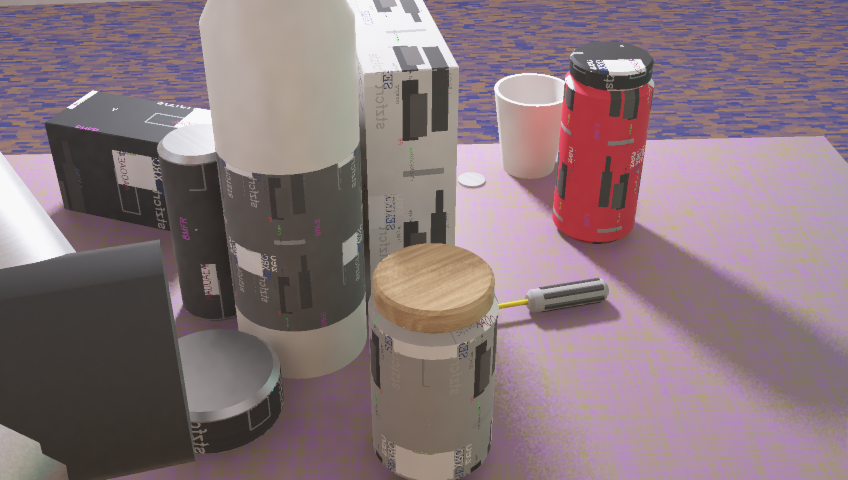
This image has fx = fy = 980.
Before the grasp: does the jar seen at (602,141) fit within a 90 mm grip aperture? yes
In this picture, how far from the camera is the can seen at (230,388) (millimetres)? 588 mm
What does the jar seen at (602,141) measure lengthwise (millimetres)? 156 mm
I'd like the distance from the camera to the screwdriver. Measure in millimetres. 700 mm
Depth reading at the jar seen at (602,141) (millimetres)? 726 mm
